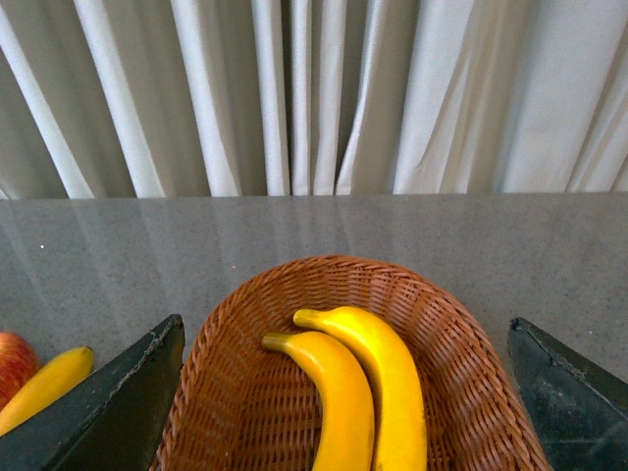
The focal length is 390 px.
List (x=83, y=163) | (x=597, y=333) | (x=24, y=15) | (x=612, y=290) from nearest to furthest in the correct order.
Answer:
1. (x=597, y=333)
2. (x=612, y=290)
3. (x=24, y=15)
4. (x=83, y=163)

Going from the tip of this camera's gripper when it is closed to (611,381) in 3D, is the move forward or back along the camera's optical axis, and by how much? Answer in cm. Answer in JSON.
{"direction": "back", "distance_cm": 2.6}

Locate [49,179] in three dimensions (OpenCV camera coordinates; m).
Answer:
(-0.482, -0.111, 0.706)

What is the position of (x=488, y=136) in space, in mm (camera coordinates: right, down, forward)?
(275, -163, 613)

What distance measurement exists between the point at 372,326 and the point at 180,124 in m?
0.493

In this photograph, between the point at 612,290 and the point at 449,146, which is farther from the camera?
the point at 449,146

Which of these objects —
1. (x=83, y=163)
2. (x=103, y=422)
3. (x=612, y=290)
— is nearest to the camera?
(x=103, y=422)

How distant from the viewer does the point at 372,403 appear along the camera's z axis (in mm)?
288

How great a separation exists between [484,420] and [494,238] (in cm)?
33.7

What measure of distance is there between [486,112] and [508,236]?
19.0cm

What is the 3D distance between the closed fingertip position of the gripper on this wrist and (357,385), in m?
0.215

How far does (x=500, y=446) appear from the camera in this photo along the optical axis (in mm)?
257

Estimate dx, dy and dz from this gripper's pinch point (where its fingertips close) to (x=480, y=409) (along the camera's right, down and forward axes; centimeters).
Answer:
(11.4, 10.2, 18.3)

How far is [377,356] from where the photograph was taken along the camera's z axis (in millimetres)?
316

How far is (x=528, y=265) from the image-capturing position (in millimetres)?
502

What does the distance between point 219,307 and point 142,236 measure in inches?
11.23

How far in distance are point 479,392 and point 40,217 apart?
67.8 cm

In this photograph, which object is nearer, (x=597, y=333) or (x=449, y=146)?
(x=597, y=333)

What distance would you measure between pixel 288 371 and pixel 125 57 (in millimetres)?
492

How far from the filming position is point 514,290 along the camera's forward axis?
46.0 centimetres

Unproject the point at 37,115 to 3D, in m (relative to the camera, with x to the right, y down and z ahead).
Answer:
(-0.427, -0.193, 0.598)

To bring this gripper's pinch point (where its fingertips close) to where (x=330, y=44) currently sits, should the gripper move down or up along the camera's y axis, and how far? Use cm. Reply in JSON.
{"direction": "up", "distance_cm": 28.6}

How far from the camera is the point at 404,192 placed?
66.6 centimetres

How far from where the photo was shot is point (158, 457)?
9.51 inches

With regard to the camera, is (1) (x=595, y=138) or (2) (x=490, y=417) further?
(1) (x=595, y=138)

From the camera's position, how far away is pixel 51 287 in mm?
484

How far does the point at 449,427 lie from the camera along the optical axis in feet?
1.003
